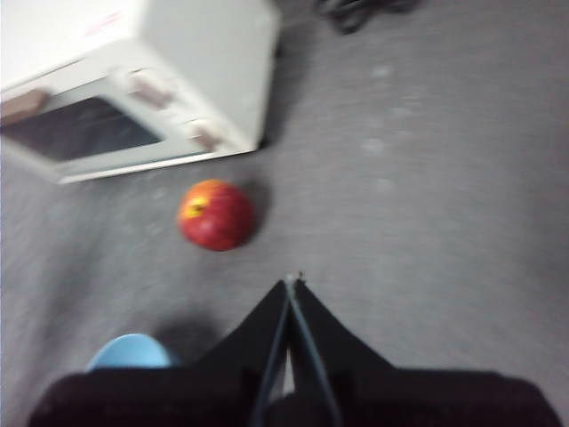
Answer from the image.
depth of the bowl at (129, 351)
Tell me briefly.
40.7cm.

Tell me the distance from the viewpoint to the apple at (216, 215). Tell me briefly.
Around 39.0cm.

Does the gap between the lens and the spot at (404, 212) exceed 30cm? True or false?
True

The spot at (22, 147) farther than the spot at (467, 186) by? Tell me briefly.
About 17.8cm.

The spot at (260, 21) vs the spot at (190, 97): is the first one nearer the camera? True or false?
False

Estimate the camera's range to the spot at (97, 50). Tell me briefly.
32.9cm from the camera.

Tell me the distance from the camera to the spot at (215, 231). Answer in a sentence.
That's 39.3cm.

Give an estimate of the distance between the apple at (216, 215) and the bowl at (129, 351). Answer in a sentence.
The distance is about 16.6cm.

